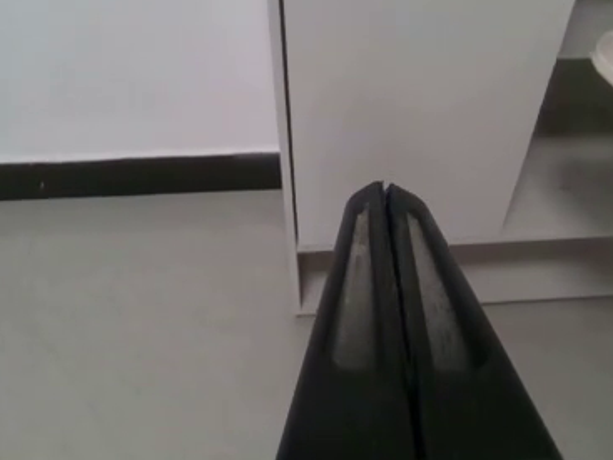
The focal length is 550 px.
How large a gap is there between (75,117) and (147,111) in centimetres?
8.9

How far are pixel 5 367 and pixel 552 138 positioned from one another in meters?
0.69

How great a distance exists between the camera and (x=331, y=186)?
0.48 m

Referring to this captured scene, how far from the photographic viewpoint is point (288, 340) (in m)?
0.62

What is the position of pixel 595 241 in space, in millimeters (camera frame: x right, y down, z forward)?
(372, 15, 676)

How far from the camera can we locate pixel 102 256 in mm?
701

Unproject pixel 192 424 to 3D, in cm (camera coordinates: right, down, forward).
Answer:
(-11.6, 19.7, 56.1)

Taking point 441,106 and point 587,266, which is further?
point 587,266

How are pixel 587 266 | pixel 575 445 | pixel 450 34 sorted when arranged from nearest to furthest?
1. pixel 450 34
2. pixel 575 445
3. pixel 587 266

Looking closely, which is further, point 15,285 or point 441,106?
point 15,285

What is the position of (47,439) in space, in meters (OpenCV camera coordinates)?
(-0.259, 0.209, 0.556)

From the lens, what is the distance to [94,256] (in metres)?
0.70

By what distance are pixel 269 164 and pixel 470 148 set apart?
0.34 meters

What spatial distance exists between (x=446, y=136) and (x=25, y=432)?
1.653 feet

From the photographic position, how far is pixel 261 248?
2.308ft

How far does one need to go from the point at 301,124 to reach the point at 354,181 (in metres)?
0.08

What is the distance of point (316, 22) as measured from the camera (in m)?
0.38

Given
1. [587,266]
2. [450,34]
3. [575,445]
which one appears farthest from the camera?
[587,266]

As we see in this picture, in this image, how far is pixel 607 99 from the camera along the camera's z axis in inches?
26.49

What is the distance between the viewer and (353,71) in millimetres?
404

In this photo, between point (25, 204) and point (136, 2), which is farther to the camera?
point (25, 204)

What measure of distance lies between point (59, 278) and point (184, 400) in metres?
0.24

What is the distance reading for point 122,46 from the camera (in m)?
0.63
